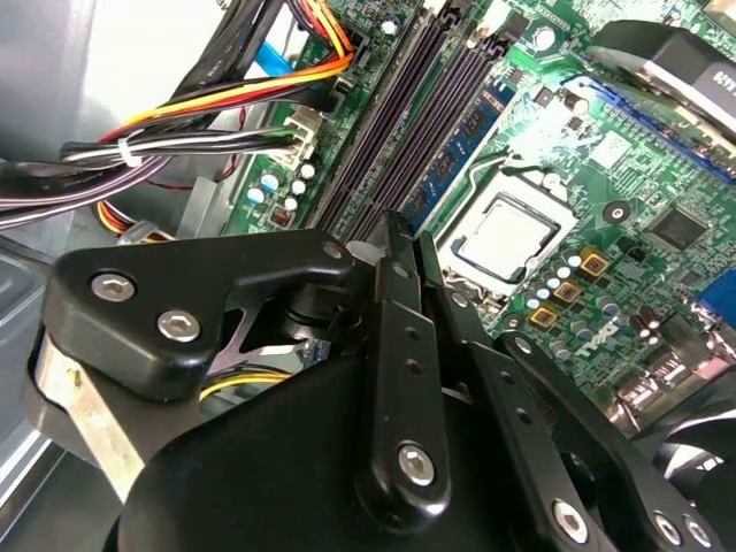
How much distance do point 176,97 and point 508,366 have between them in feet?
0.42

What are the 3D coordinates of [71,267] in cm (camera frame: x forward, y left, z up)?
(7.4, 4.9, 0.1)

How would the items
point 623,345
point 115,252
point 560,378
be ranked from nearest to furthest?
1. point 115,252
2. point 560,378
3. point 623,345

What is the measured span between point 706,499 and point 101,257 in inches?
8.69

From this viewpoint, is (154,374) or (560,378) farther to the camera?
(560,378)

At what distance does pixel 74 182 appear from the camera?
154 millimetres

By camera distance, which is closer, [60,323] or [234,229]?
[60,323]

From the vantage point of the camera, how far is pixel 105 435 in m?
0.07

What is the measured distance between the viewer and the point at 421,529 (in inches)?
2.49

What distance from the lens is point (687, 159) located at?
7.60 inches

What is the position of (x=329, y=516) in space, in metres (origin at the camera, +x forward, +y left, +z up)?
(0.061, 0.005, -0.033)

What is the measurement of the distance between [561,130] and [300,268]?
0.14m

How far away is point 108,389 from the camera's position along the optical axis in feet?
0.23

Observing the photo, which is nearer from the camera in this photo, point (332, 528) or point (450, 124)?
point (332, 528)

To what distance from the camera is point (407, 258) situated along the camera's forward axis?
0.458 feet

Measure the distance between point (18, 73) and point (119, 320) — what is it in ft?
0.69

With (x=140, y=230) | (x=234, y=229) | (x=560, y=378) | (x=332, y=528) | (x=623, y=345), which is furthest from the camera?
(x=623, y=345)

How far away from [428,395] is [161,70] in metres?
0.20

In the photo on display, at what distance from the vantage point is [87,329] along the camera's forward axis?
0.229ft

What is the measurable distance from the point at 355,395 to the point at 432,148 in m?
0.14

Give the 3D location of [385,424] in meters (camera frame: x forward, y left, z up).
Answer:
(0.070, -0.003, -0.024)

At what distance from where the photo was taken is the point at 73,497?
265 mm

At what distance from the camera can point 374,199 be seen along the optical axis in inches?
8.18
